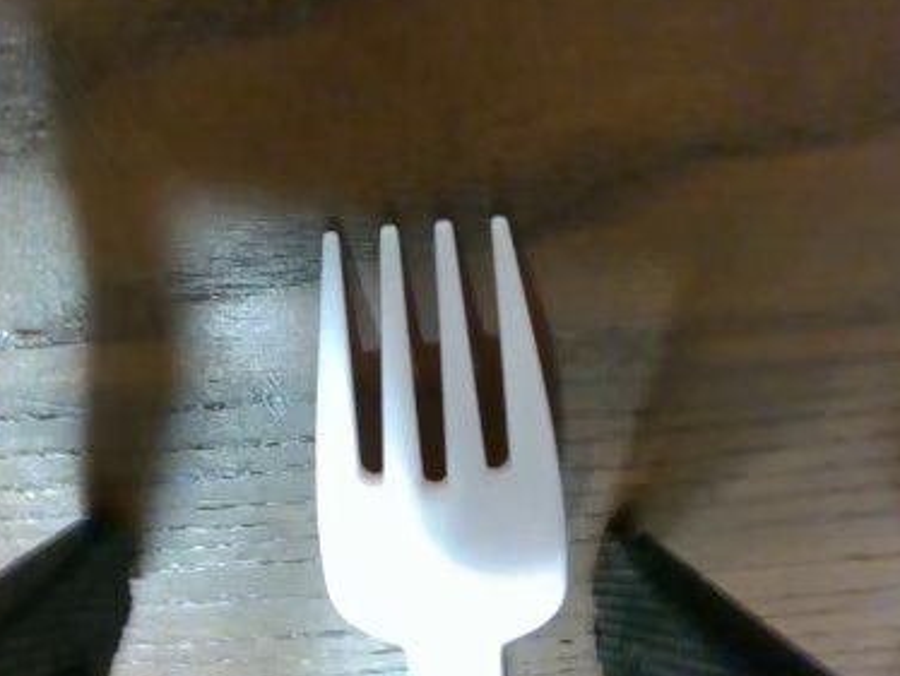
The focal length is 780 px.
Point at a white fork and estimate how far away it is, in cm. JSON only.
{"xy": [441, 549], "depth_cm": 8.4}
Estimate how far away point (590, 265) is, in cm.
7.3
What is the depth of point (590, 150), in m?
0.07
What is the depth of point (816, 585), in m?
0.10
